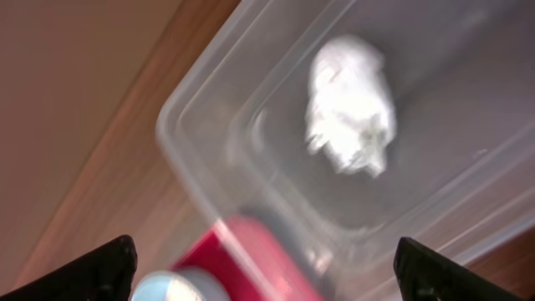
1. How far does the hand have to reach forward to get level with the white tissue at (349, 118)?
The fingertips would come level with the white tissue at (349, 118) after a forward move of 13.4 centimetres.
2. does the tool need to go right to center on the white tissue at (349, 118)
Yep
